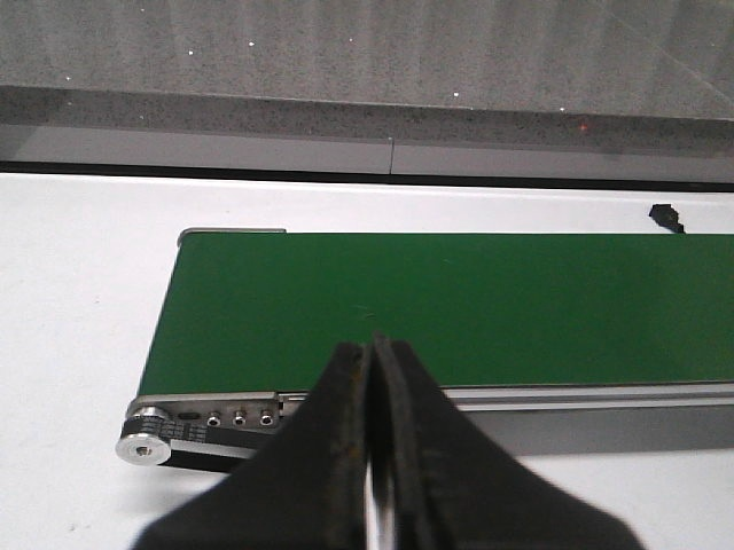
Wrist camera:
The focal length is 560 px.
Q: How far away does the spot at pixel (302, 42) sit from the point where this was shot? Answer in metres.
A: Depth: 0.691 m.
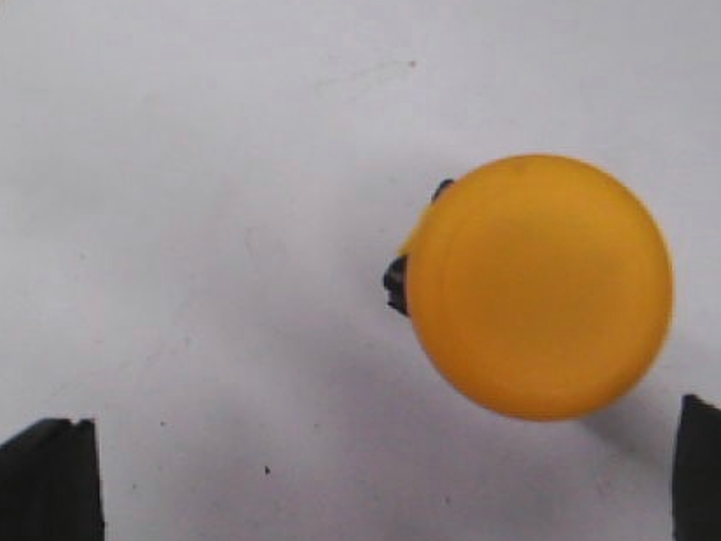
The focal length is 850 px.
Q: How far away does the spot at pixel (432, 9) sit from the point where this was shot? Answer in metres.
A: Depth: 0.204 m.
